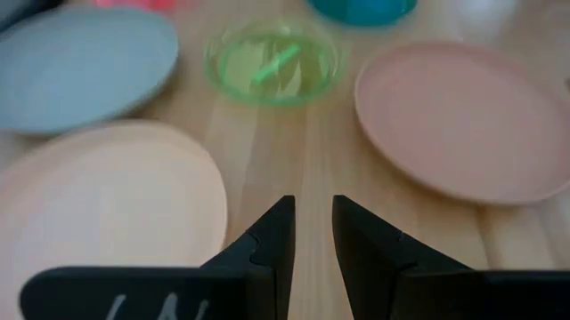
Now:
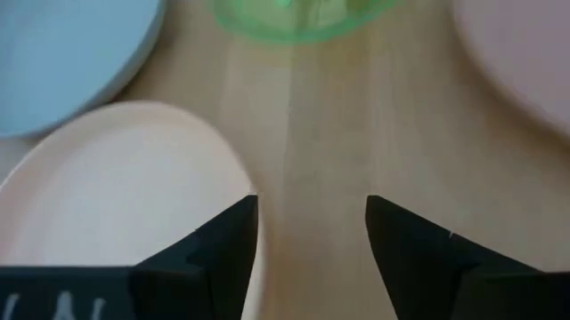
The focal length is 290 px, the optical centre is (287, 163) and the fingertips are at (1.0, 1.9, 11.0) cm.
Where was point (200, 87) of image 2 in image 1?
[191, 124]
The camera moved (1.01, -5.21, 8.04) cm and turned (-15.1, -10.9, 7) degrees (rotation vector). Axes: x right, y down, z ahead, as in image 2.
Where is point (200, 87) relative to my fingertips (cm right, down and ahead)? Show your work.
Same point in image 1: (191, 124)
Lens distortion: small
Corrected for the turn = (191, 124) rotated by (15.1, 10.9, -7) degrees = (236, 54)
Parallax in x = 236 - 200 = 36 px
Pixels from centre = 236 - 287 = -51 px
Depth = (focal length * move right - pixels from centre * move ahead) / parallax = (290 * 1.01 - (-51) * 8.04) / 36 = (292.9 - (-410.04)) / 36 = 702.94 / 36 = 19.5 cm
Right of the camera = (x - centre x) * depth / focal length = (200 - 287) * 19.5 / 290 = -5.8 cm
Down from the camera = (y - centre y) * depth / focal length = (87 - 163) * 19.5 / 290 = -5.1 cm
Offset = (right, down, depth) - fingertips = (-5.8, -5.1, 19.5) - (1.0, 1.9, 11.0) = (-6.8, -7.0, 8.5) cm
Between the fingers? no
